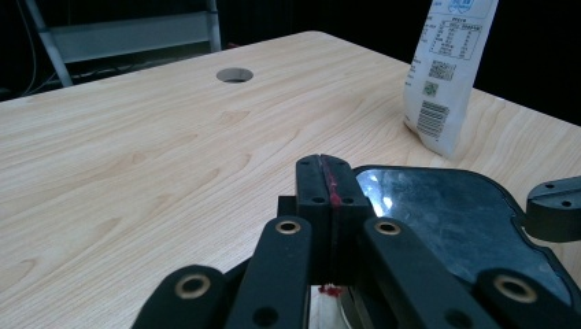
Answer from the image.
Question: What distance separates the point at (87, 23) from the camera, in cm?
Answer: 126.8

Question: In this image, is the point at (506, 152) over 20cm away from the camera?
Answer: yes

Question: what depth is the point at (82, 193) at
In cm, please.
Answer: 22.6

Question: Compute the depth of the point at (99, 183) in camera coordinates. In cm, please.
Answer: 23.5

